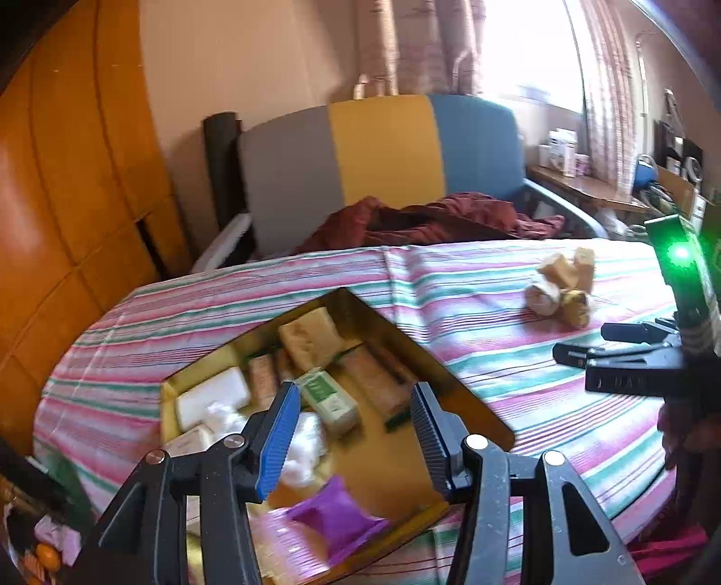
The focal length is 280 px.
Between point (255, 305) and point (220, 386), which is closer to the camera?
point (220, 386)

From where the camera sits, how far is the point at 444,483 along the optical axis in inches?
2.53

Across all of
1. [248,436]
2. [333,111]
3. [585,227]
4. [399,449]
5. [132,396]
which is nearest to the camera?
[248,436]

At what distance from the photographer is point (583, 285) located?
32.0cm

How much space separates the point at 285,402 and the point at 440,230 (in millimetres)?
590

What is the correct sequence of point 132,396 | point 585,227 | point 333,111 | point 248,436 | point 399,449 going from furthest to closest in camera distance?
1. point 333,111
2. point 585,227
3. point 132,396
4. point 399,449
5. point 248,436

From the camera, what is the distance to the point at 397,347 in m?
0.296

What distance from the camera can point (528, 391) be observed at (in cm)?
24.7

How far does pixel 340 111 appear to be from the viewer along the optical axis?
0.815 metres

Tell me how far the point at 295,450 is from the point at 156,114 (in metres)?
1.604

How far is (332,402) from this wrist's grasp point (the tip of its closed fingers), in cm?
12.8

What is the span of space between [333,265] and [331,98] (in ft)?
3.165

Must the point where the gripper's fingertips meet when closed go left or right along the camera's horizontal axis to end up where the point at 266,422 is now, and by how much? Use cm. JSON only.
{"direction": "left", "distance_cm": 2.9}

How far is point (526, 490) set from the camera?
5.9 cm

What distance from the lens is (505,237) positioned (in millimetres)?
542

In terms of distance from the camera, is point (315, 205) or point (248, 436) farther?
point (315, 205)

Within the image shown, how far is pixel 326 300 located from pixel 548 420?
0.966ft

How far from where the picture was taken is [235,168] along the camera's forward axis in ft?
3.165

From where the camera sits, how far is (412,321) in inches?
14.44

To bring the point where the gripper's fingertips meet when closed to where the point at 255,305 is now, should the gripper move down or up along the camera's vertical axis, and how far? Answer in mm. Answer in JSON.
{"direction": "up", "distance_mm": 50}

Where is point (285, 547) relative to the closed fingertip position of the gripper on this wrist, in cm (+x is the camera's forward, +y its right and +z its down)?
(1.2, -5.0, 13.3)

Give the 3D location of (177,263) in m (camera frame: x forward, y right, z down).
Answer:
(1.120, -0.847, -0.247)

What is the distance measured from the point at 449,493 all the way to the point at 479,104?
120.8cm

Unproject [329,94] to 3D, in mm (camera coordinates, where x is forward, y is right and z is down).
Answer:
(928, -110, -964)

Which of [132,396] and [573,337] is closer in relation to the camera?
[573,337]

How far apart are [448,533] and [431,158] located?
1.040 meters

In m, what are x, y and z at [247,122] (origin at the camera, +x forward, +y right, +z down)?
(0.975, -0.489, -0.877)
